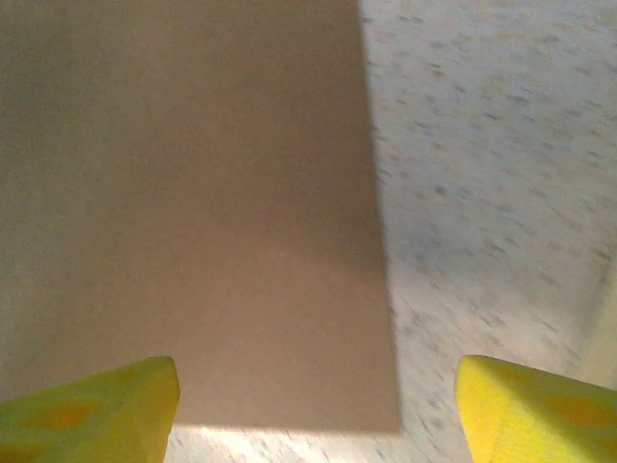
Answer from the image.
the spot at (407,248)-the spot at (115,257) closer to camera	the spot at (407,248)
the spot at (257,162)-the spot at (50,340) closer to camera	the spot at (257,162)
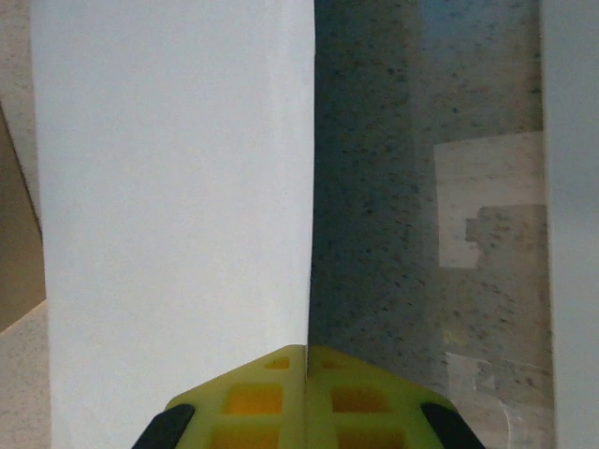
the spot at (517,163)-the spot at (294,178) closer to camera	the spot at (517,163)
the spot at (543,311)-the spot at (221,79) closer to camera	the spot at (543,311)
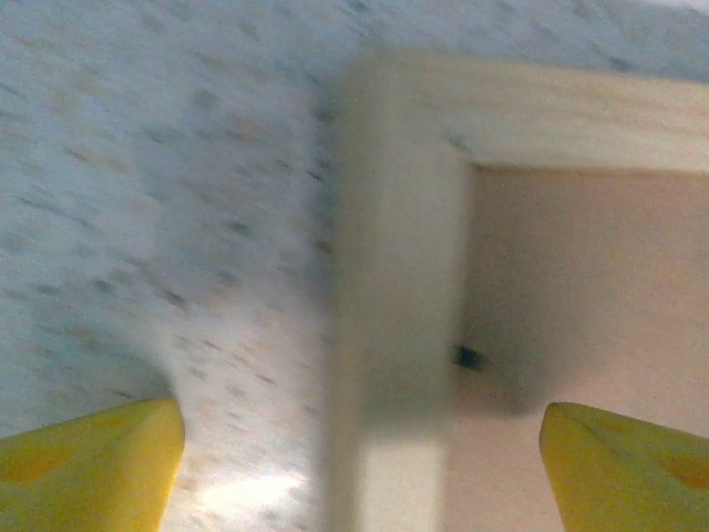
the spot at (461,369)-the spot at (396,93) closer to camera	the spot at (396,93)
